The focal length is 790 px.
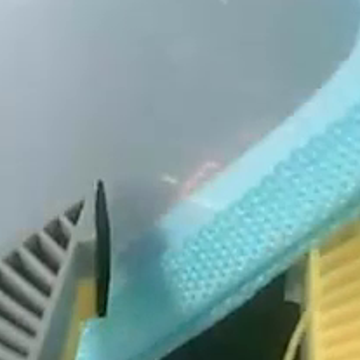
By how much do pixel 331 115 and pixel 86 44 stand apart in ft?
0.23

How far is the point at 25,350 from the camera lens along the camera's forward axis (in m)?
0.09

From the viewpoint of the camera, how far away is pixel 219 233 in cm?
11.4

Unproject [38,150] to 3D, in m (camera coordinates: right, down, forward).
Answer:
(-0.030, -0.006, 0.167)

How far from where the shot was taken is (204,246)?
0.375ft

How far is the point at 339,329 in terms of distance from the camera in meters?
0.09

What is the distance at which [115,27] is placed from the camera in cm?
16.6

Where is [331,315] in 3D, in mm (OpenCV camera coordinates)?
(18, 16, 94)

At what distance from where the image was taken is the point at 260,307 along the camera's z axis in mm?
184

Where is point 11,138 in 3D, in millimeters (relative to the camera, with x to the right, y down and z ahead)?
(-36, -9, 169)

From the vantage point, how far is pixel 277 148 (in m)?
0.12

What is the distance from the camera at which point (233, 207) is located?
0.375 ft

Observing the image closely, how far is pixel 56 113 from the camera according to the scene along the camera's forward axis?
0.548 ft
